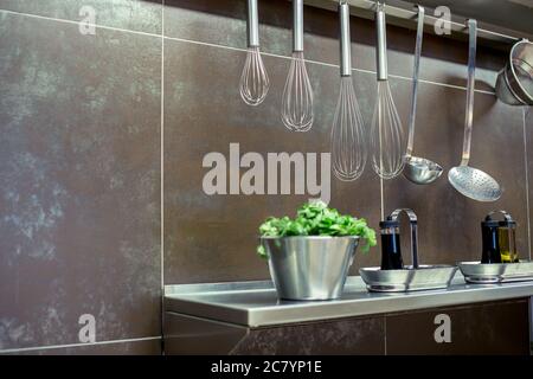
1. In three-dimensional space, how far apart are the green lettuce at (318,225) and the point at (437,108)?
0.70 metres
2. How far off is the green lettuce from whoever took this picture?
1.65 metres
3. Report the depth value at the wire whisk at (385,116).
2.13 metres
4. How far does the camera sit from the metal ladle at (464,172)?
2.19 metres
